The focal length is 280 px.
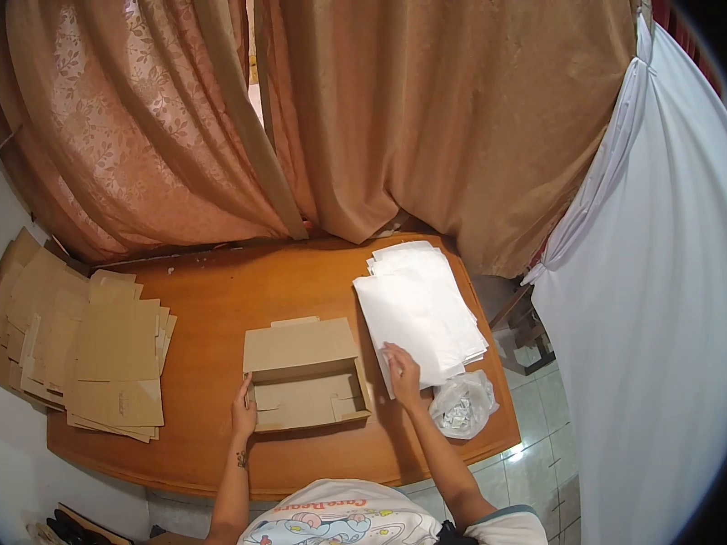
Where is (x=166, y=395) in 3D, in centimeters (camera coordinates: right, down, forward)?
(-53.4, 34.6, 57.7)

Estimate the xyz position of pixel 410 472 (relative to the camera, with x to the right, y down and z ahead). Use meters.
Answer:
(0.128, 0.482, 0.549)

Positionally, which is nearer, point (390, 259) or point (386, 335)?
point (386, 335)

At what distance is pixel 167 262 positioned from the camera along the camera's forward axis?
2.683ft

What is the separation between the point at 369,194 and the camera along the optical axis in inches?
31.31

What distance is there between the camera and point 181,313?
2.346ft

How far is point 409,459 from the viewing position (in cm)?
57.2

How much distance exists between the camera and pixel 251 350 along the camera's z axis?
24.52 inches

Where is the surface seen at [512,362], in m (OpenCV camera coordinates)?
(0.933, 0.550, 1.498)

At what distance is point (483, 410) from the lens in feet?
1.948

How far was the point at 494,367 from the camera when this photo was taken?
2.443 feet

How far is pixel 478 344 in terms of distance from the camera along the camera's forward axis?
0.746 metres

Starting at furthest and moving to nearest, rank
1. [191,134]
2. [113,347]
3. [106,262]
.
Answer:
[106,262], [113,347], [191,134]

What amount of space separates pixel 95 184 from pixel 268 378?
0.673m

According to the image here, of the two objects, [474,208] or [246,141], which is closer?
[246,141]

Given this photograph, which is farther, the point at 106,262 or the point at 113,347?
the point at 106,262

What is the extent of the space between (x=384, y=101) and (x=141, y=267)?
950 mm

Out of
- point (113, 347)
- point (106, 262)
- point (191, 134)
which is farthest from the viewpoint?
point (106, 262)

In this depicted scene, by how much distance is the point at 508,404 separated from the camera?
67.0cm

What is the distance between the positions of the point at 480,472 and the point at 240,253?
1566mm

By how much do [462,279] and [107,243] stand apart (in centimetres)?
130.7

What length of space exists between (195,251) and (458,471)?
3.398 ft

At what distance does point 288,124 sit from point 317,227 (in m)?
0.422
